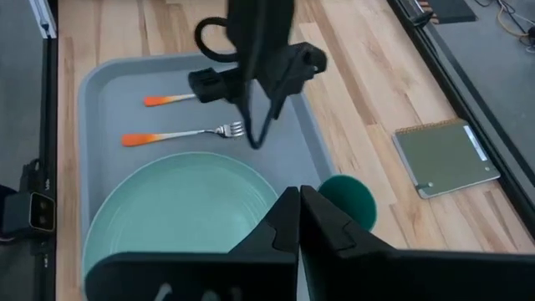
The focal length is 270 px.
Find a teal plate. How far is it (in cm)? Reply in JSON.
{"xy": [190, 204], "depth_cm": 38.4}
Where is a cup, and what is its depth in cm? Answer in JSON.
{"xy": [348, 193], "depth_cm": 35.7}
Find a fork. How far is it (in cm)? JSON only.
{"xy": [229, 130], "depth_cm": 45.5}
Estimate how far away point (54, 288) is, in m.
0.322
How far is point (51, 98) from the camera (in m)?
0.427
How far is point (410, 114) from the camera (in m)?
0.546
